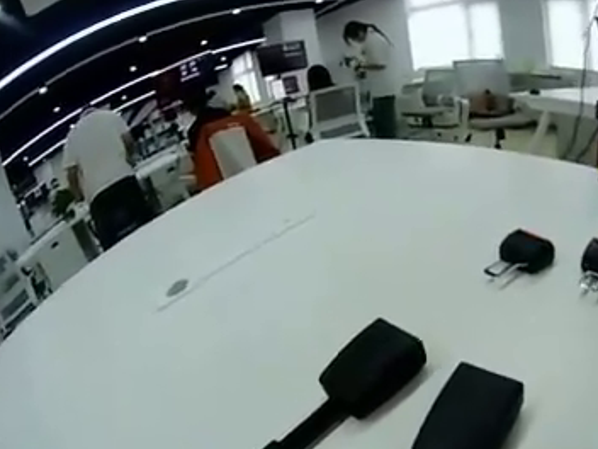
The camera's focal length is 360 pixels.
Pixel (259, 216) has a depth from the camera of 0.661 m.
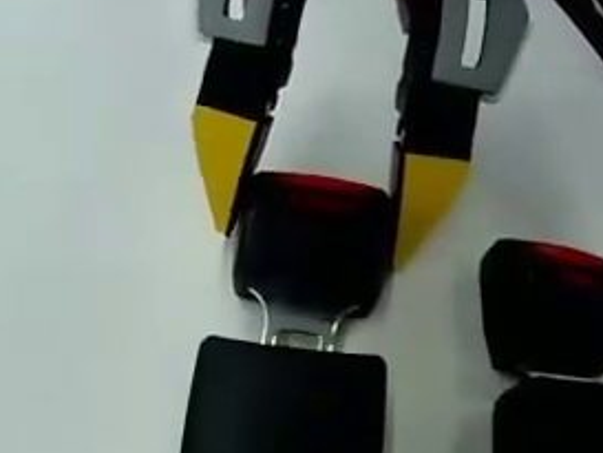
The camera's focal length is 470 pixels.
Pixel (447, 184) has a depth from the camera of 0.144 m.
